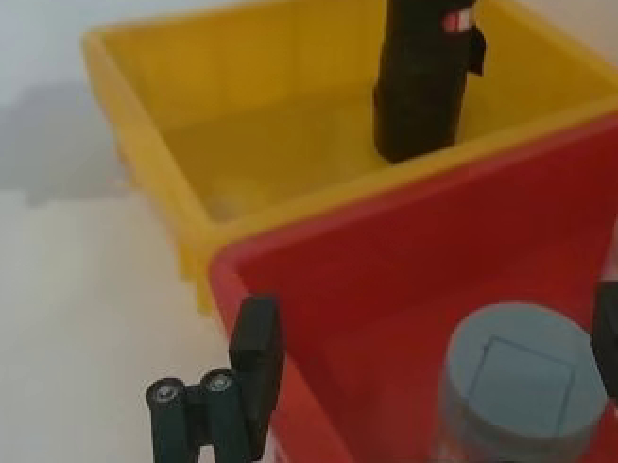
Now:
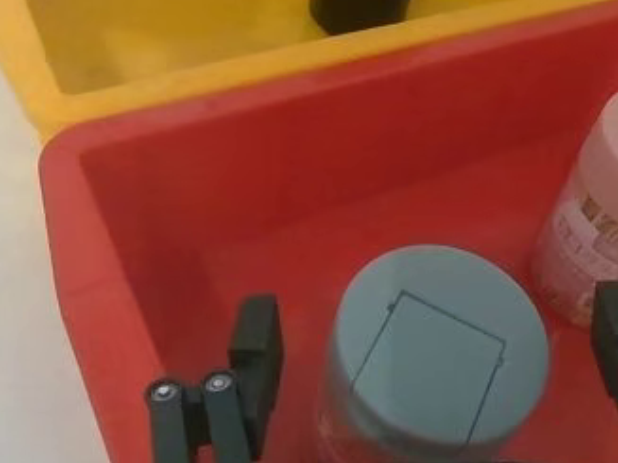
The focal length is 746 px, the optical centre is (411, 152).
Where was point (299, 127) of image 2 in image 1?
[389, 233]
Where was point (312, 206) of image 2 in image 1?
[402, 300]
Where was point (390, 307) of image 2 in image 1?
[484, 347]
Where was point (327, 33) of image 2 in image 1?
[392, 161]
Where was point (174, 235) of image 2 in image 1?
[299, 330]
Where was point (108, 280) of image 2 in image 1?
hidden
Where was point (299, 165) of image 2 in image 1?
[390, 265]
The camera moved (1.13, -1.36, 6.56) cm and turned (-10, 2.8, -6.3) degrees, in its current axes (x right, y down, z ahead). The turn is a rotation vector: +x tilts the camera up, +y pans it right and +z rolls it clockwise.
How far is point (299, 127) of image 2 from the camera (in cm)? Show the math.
Match in image 1: (389, 233)
Lens distortion: small
Without the rotation = (389, 233) rotated by (10, -2.8, 6.3) degrees = (351, 98)
Parallax in x = 351 − 299 = 52 px
Pixels from centre = 351 − 411 = -60 px
Depth = (focal length × move right − pixels from centre × move ahead) / parallax = (746 × 1.13 − (-60) × 6.56) / 52 = (842.98 − (-393.6)) / 52 = 1236.58 / 52 = 23.8 cm
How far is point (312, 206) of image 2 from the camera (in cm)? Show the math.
Match in image 1: (402, 300)
Lens distortion: small
Without the rotation = (402, 300) rotated by (10, -2.8, 6.3) degrees = (357, 164)
Parallax in x = 357 − 312 = 45 px
Pixels from centre = 357 − 411 = -54 px
Depth = (focal length × move right − pixels from centre × move ahead) / parallax = (746 × 1.13 − (-54) × 6.56) / 45 = (842.98 − (-354.24)) / 45 = 1197.22 / 45 = 26.6 cm
